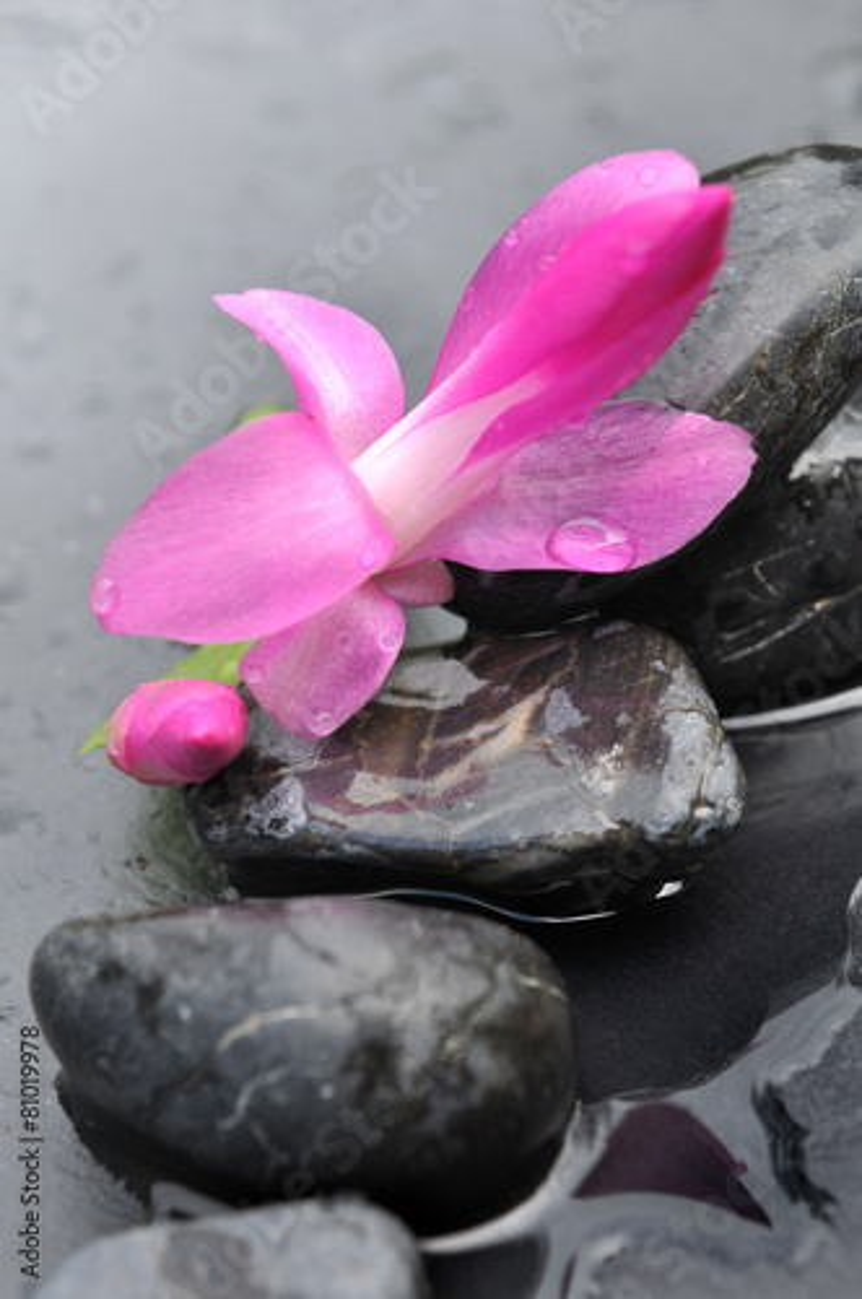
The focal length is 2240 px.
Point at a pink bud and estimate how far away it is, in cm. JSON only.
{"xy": [177, 731], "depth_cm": 20.5}
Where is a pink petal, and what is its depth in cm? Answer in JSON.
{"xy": [554, 354], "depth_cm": 19.3}
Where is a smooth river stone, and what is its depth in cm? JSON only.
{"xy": [492, 778], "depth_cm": 20.7}
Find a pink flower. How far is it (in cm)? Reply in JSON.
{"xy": [445, 461], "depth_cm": 20.4}
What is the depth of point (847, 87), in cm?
29.8
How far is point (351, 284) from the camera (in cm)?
28.4
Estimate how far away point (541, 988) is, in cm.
19.0
